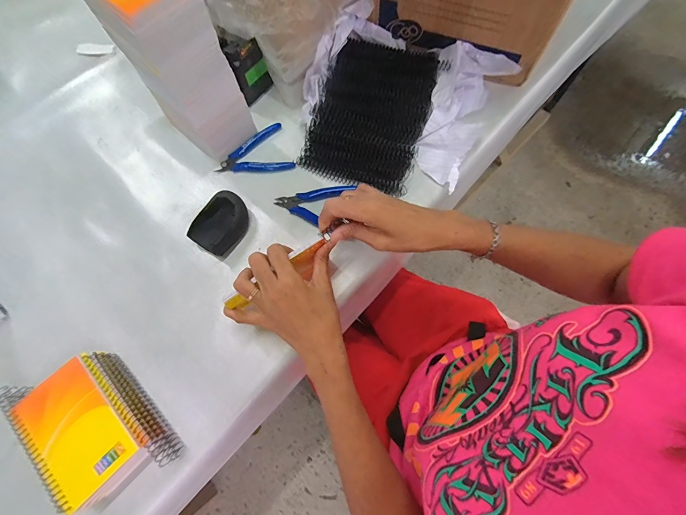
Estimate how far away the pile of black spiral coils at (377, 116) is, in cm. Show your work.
Endpoints: (388, 46), (350, 183)
Real span ≈ 22.5 cm
Apparent span = √((388 − 350)² + (183 − 46)²) = 142 px
Focal length ≈ 330 px
Distance from the camera = focal length × real span / apparent span = 330 × 22.5 / 142 = 52.3 cm
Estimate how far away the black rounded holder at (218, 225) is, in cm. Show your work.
Endpoints: (241, 198), (201, 248)
Real span ≈ 9.0 cm
Apparent span = √((241 − 201)² + (248 − 198)²) = 64 px
Distance from the camera = focal length × real span / apparent span = 330 × 9.0 / 64 = 46.4 cm
